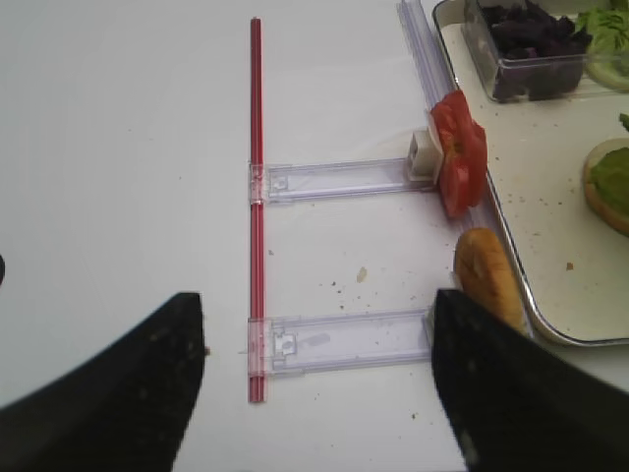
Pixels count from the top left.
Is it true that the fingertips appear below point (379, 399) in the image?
no
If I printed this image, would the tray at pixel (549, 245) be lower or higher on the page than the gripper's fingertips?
higher
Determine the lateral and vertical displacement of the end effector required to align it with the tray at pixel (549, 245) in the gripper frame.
right 166 mm, then down 75 mm
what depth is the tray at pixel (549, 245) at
342 mm
